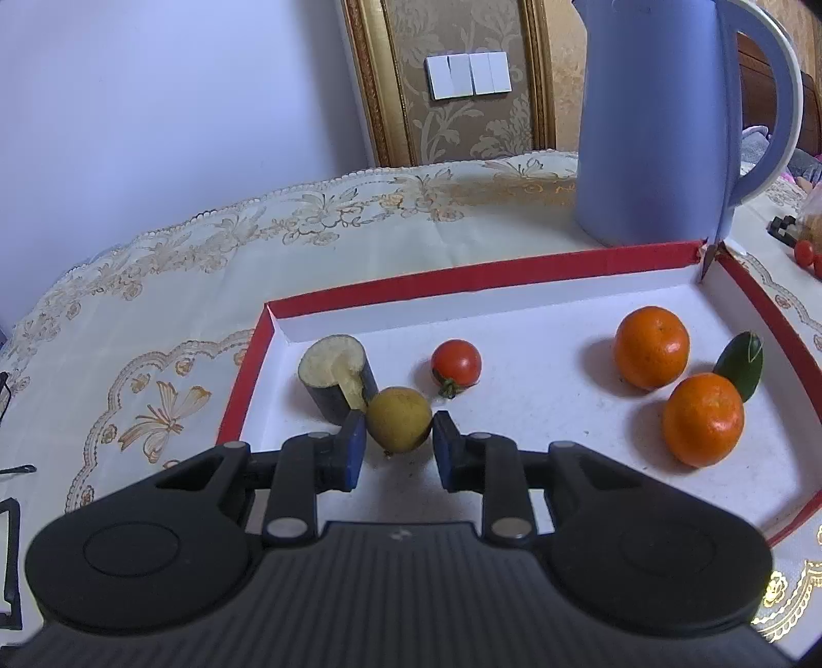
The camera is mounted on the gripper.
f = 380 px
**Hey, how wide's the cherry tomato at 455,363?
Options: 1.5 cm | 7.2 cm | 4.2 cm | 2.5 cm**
2.5 cm

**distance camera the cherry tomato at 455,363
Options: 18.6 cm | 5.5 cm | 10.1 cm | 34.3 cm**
18.6 cm

